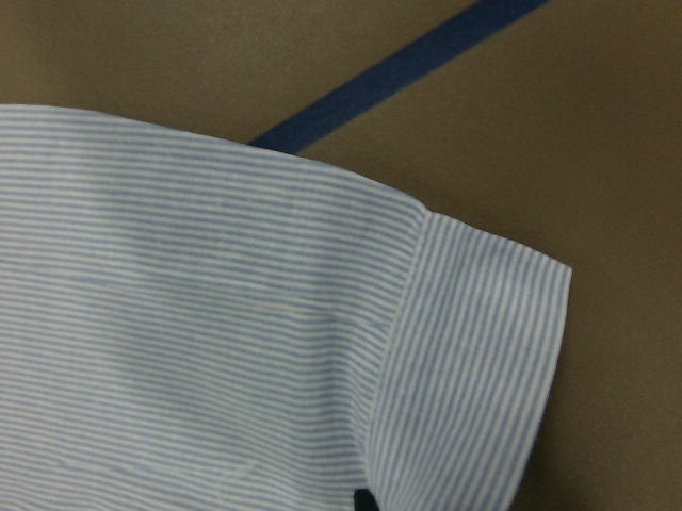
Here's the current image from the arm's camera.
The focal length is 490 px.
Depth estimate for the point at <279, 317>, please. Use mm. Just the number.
152

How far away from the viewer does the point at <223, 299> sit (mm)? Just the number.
154

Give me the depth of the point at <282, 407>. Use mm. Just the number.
154

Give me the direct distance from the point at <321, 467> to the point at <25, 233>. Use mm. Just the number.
122

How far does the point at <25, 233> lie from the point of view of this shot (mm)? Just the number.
160

